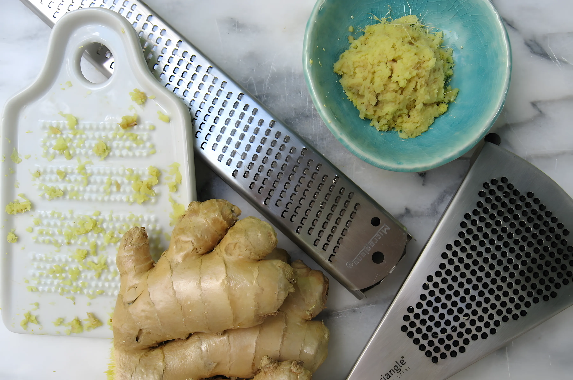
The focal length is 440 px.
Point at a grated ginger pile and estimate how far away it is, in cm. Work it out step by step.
Pixel: (398, 75)
Opposite edges: (366, 27), (431, 122)
Size in the image = sqrt((431 - 366)**2 + (122 - 27)**2) = 115 px
Physical size ~ 5.7 cm
Depth = focal length * physical size / size in the image = 440 * 5.7 / 115 = 21.8 cm
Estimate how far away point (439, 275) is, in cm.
23.2
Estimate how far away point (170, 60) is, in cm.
23.3
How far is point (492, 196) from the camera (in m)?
0.232
